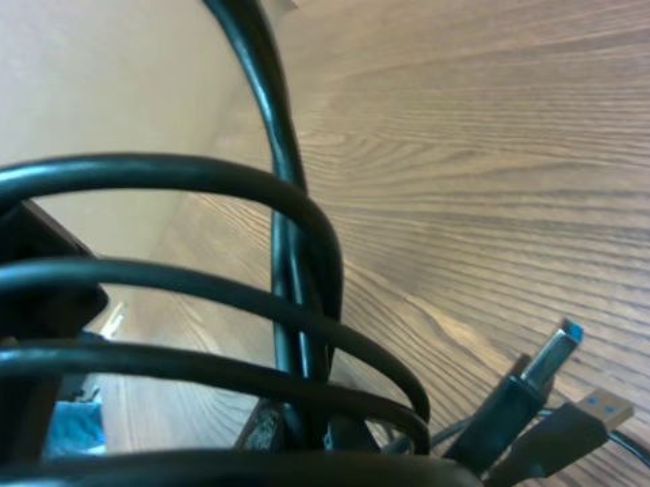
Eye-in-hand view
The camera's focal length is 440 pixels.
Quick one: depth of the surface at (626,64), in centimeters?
roughly 26.9 cm
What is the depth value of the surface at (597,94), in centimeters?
roughly 27.5 cm
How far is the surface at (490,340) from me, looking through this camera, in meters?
roughly 0.261 m
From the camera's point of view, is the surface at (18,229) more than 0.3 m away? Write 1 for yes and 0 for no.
0
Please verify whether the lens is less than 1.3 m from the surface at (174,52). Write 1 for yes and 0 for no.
1
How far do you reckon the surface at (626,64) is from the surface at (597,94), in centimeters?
roughly 2.2 cm
